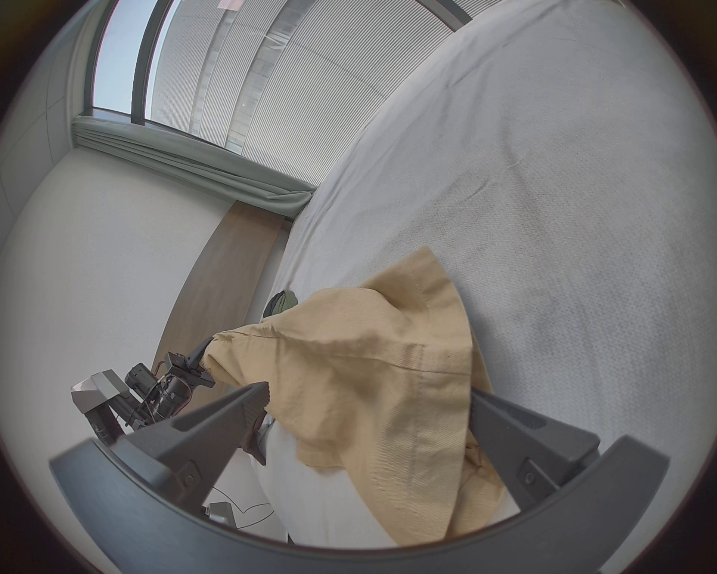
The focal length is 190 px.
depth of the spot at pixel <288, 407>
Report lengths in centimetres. ~16.9cm
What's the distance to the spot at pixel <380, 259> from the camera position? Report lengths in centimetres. ~24.0cm
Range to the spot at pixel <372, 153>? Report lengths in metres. ~0.459m
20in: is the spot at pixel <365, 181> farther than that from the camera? no
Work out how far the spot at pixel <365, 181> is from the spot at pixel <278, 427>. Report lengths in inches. ~22.5in
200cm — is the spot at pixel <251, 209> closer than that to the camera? yes
